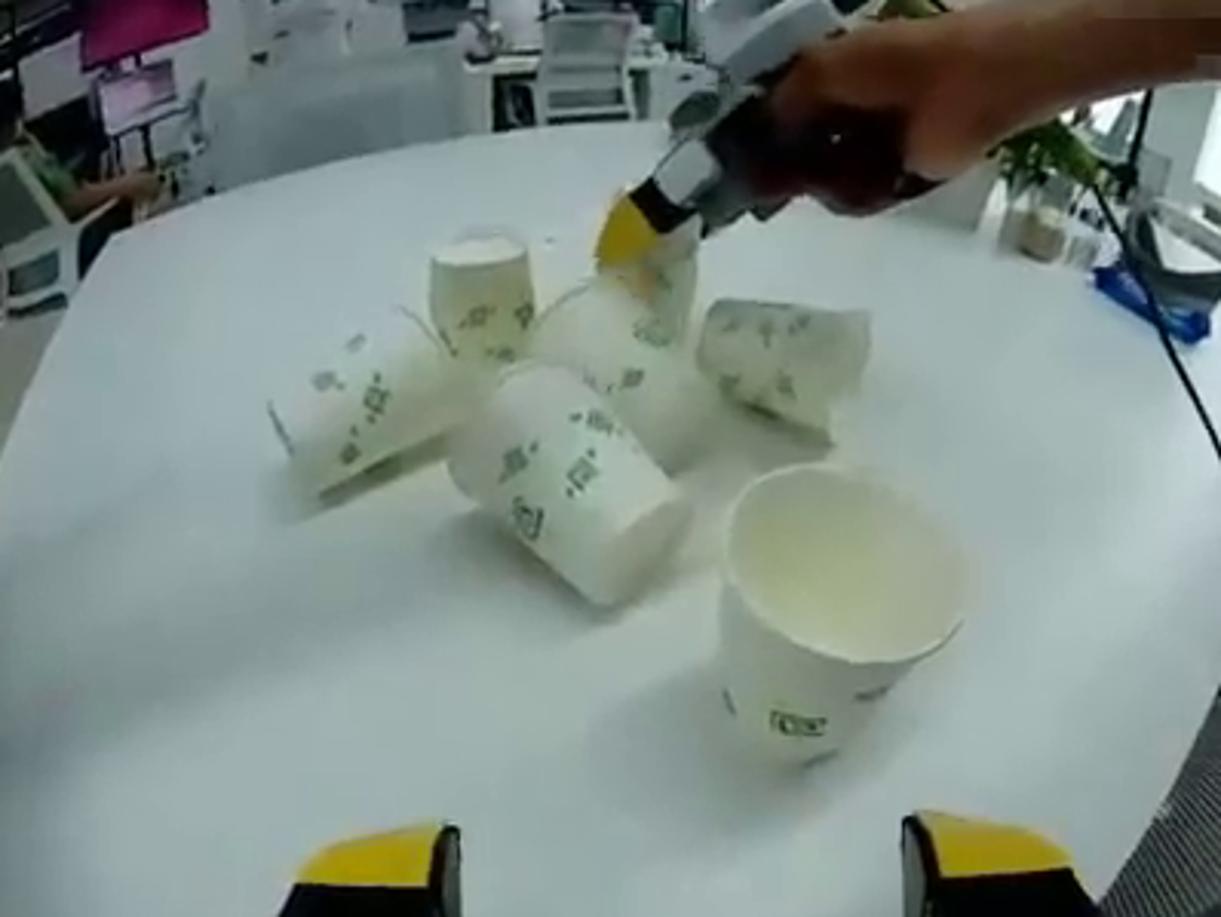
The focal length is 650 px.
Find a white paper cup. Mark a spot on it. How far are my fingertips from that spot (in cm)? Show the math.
Where the fingertips would meet: at (658, 778), depth ≈ 12.4 cm
White paper cup: at (789, 360), depth ≈ 32.3 cm
Ahead = object depth − fingertip depth = 32.3 − 12.4 = 19.9 cm
Right of the fingertips ≈ 6.3 cm
Down from the fingertips ≈ -13.7 cm
Total distance = √(ahead² + right² + down²) = √(19.9² + 6.3² + (-13.7)²) = 25.0 cm
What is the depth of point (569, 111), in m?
2.517
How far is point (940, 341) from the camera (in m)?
0.466
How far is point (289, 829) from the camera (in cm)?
17.6
